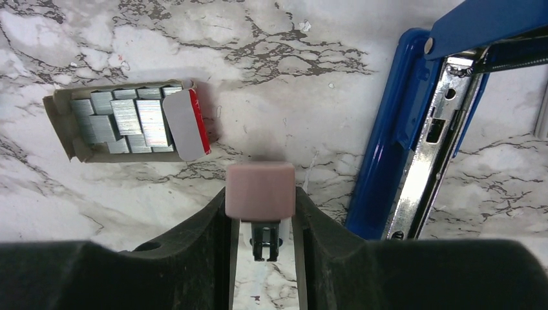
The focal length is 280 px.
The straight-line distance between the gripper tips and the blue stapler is 0.110 meters.
